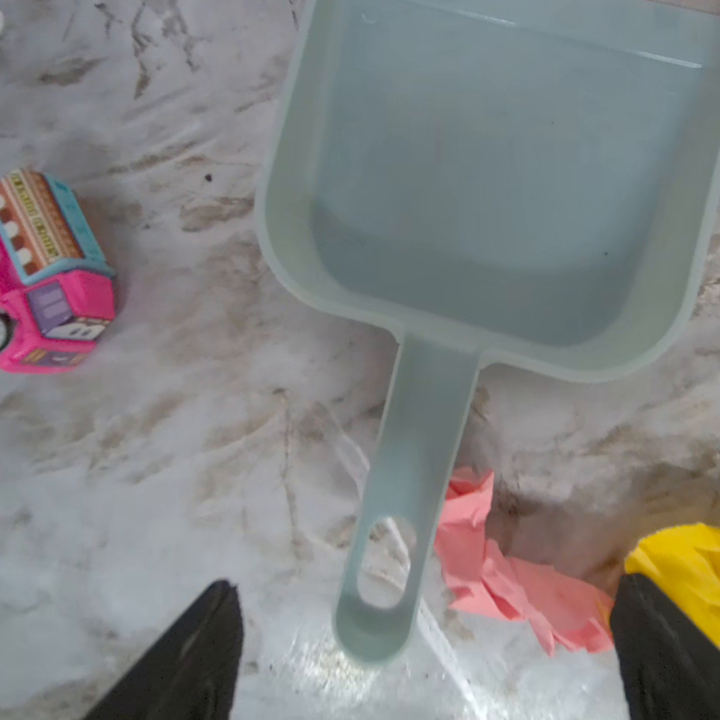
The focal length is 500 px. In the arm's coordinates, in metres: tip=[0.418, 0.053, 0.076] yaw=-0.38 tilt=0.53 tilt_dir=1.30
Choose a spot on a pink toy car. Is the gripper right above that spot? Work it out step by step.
Pink toy car: pixel (28, 272)
Where the gripper would land: (430, 551)
Gap right in the image ≈ -0.111 m
Gap up in the image ≈ 0.069 m
Image right, in the arm's axes = (cos(yaw), sin(yaw)) = (cos(-0.38), sin(-0.38)) = (0.929, -0.371)
Image up, in the arm's axes = (-sin(yaw), cos(yaw)) = (0.371, 0.929)
Move = gap right × image right + gap up × image up = -0.111 × (0.929, -0.371) + 0.069 × (0.371, 0.929) = (-0.078, 0.105) m
Target = tip + move = (0.418, 0.053) + (-0.078, 0.105) = (0.340, 0.158) m
Length of the move = √((-0.078)² + 0.105²) = 0.131 m
Lined up (within 0.02 m)? 0.131 ≥ 0.02, so no
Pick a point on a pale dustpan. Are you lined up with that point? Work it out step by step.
Pale dustpan: pixel (501, 180)
Where the gripper would land: (430, 551)
Gap right in the image ≈ 0.022 m
Gap up in the image ≈ 0.096 m
Image right, in the arm's axes = (cos(yaw), sin(yaw)) = (cos(-0.38), sin(-0.38)) = (0.929, -0.371)
Image up, in the arm's axes = (-sin(yaw), cos(yaw)) = (0.371, 0.929)
Move = gap right × image right + gap up × image up = 0.022 × (0.929, -0.371) + 0.096 × (0.371, 0.929) = (0.056, 0.081) m
Target = tip + move = (0.418, 0.053) + (0.056, 0.081) = (0.474, 0.134) m
Length of the move = √(0.056² + 0.081²) = 0.098 m
Lined up (within 0.02 m)? 0.098 ≥ 0.02, so no
